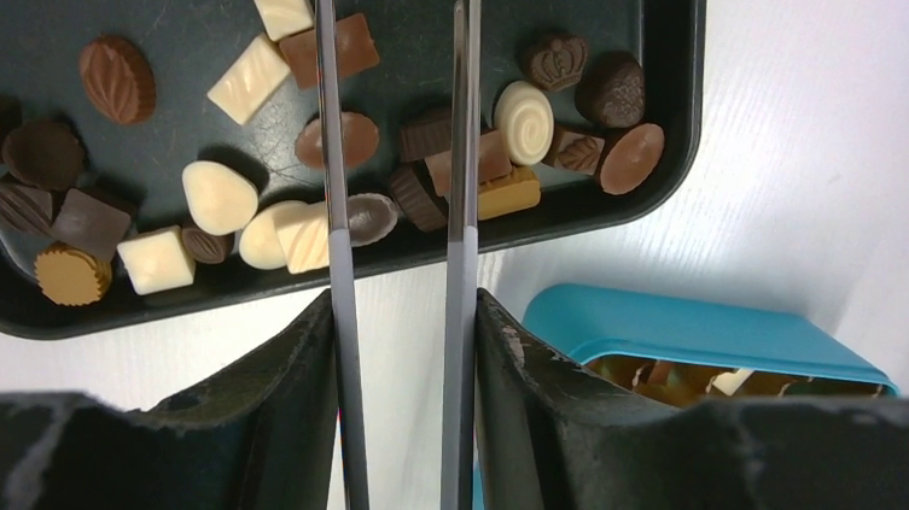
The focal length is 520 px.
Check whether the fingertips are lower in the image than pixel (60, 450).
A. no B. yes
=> A
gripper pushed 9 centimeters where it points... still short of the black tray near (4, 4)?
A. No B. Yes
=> B
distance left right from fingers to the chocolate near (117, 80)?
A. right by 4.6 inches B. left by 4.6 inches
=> B
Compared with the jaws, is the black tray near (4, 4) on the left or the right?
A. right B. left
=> B
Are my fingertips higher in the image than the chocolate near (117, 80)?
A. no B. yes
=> A
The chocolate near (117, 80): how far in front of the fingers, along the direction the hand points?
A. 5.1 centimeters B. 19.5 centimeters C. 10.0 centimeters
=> C
